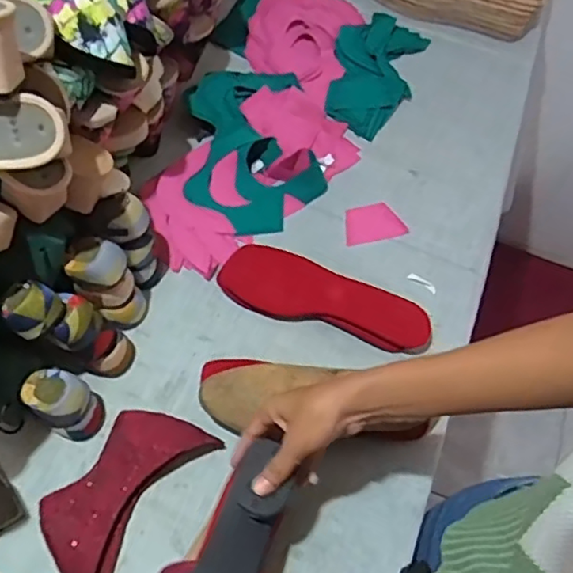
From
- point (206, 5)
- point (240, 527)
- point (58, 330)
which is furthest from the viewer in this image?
point (206, 5)

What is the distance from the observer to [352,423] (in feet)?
1.60

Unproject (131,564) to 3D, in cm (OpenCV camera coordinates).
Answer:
(-15.1, 27.1, 59.2)

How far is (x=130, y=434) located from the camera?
63.3 centimetres

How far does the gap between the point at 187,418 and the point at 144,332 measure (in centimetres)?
12.0

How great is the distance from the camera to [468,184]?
80.6 centimetres

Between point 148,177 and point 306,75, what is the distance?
0.906 ft

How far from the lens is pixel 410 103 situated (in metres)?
0.87

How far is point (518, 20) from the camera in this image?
0.92m

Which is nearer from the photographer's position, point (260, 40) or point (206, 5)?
point (206, 5)

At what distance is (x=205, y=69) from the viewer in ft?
2.94

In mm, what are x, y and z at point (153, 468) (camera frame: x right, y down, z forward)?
(-133, 183, 608)

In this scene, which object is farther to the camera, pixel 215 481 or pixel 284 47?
pixel 284 47

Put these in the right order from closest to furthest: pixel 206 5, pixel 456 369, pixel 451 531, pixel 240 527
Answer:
pixel 451 531
pixel 456 369
pixel 240 527
pixel 206 5

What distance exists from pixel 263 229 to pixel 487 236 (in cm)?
28.6

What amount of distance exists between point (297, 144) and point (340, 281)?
0.23 meters

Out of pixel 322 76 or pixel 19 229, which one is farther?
pixel 322 76

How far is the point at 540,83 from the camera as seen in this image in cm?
119.2

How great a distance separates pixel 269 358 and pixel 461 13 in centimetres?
62.2

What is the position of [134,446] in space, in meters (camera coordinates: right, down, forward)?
(-0.155, 0.164, 0.623)

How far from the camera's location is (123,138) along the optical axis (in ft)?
2.29

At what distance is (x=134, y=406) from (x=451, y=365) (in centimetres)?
36.7

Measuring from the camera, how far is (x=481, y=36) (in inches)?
37.02
